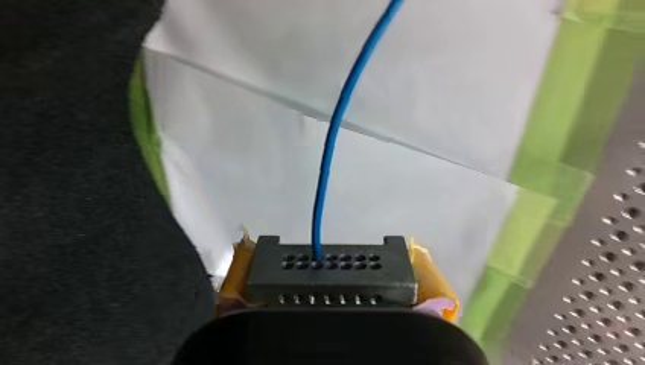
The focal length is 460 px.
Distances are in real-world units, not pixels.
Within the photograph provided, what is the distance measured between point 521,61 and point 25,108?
0.400 meters

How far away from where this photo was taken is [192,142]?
501 mm

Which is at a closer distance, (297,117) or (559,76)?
(559,76)

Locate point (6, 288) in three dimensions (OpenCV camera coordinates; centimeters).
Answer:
(-28.4, 8.3, 41.0)

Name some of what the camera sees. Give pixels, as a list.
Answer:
- thin blue cable (329, 145)

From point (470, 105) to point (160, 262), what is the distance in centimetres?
39.4

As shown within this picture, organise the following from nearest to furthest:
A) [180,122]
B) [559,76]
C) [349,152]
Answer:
[559,76] < [349,152] < [180,122]

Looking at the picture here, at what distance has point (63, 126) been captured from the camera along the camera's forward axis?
1.440ft

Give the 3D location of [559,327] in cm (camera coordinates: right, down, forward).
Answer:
(19.6, 11.1, 38.4)

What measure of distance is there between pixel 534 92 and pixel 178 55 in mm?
326

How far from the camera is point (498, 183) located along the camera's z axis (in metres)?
0.348

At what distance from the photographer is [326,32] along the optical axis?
0.361 metres

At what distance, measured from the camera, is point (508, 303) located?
0.396 meters

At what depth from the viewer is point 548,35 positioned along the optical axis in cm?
28.6

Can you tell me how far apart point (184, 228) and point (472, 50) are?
422mm

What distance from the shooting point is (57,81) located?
0.406 meters

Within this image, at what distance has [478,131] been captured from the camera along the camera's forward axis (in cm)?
33.6

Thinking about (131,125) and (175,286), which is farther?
(175,286)
